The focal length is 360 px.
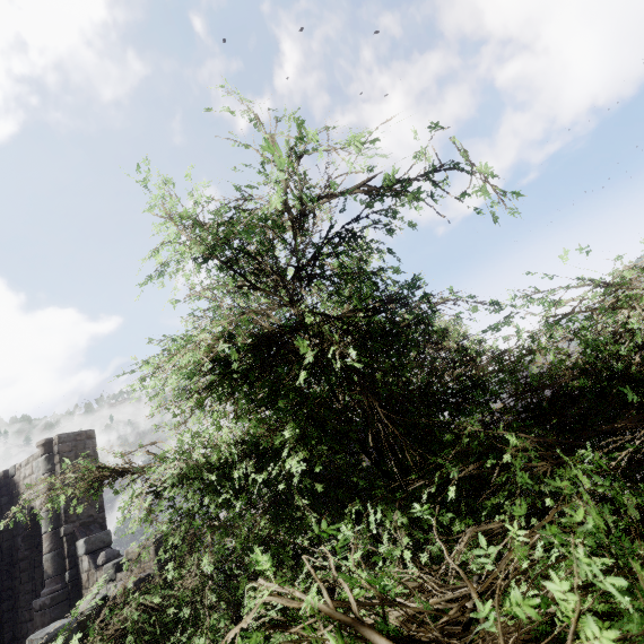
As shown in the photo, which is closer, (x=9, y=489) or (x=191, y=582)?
(x=191, y=582)

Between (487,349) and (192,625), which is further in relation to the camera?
(487,349)

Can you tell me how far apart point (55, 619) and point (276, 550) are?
12.4 metres

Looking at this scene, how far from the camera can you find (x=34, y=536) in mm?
14389

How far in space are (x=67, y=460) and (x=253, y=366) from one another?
9.83ft

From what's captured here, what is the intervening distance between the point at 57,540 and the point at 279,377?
45.7 feet

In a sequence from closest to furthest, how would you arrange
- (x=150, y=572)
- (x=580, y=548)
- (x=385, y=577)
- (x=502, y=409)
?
1. (x=580, y=548)
2. (x=385, y=577)
3. (x=502, y=409)
4. (x=150, y=572)

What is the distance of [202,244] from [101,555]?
13620mm

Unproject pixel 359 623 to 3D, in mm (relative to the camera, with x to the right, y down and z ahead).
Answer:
(149, 1174, 1475)

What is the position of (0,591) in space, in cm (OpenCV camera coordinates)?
(-1203, 1000, 1417)

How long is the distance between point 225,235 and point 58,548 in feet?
48.3

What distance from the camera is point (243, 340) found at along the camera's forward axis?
3.05 metres

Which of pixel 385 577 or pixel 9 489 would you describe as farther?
pixel 9 489

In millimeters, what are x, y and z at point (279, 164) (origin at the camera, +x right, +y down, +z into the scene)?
(-176, -663, 1476)

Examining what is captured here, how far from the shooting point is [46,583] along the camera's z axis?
39.2ft

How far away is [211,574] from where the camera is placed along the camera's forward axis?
6379 mm

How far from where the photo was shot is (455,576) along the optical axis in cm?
328

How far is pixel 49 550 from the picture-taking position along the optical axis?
1217 centimetres

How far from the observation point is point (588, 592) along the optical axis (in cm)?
158

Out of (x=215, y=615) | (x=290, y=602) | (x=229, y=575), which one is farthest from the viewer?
(x=229, y=575)

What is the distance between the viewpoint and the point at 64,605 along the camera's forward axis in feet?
38.5

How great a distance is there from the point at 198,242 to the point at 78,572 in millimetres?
14399

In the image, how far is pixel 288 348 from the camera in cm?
334
